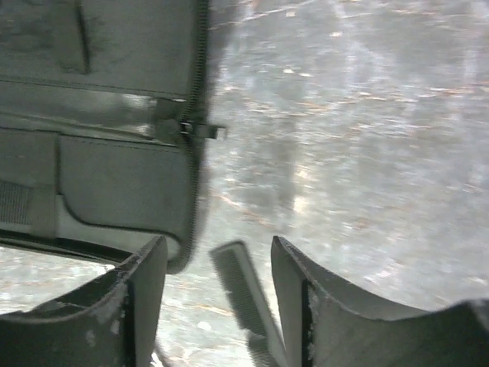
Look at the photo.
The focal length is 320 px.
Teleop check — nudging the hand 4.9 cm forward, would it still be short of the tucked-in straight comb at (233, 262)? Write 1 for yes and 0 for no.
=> 0
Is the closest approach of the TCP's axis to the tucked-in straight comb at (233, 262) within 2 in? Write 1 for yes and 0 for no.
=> 0
